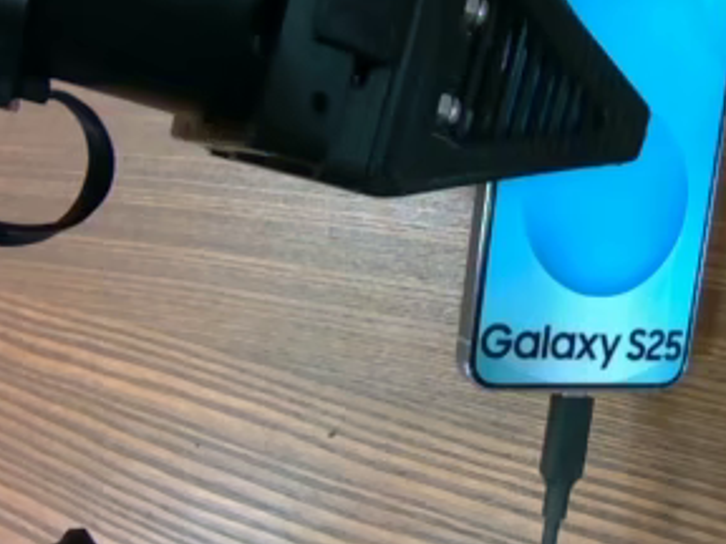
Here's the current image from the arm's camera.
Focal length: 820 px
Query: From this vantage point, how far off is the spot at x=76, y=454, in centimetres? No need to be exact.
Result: About 36 cm.
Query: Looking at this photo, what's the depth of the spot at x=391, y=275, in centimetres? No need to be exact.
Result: About 28 cm.
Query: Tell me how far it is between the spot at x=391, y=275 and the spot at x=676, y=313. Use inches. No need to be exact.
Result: About 4 in.
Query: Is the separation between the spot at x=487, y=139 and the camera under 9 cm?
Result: No.
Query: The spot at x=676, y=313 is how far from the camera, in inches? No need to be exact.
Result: About 8 in.
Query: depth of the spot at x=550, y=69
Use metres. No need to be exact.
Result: About 0.18 m.
